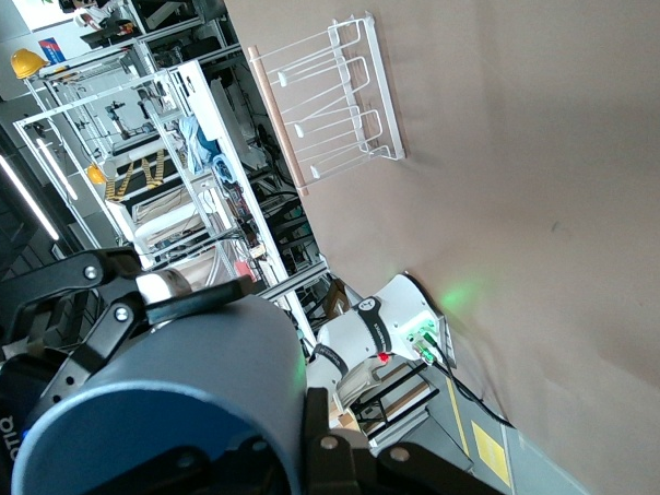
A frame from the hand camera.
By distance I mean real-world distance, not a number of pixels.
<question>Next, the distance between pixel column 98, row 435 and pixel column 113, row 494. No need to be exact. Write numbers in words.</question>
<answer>five centimetres</answer>
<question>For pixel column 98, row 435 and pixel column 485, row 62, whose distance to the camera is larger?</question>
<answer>pixel column 485, row 62</answer>
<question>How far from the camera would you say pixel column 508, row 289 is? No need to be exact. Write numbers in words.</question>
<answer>sixty-three centimetres</answer>
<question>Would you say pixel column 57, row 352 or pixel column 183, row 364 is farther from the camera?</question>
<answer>pixel column 57, row 352</answer>
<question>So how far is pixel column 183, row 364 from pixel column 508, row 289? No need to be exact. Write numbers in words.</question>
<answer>sixty centimetres</answer>
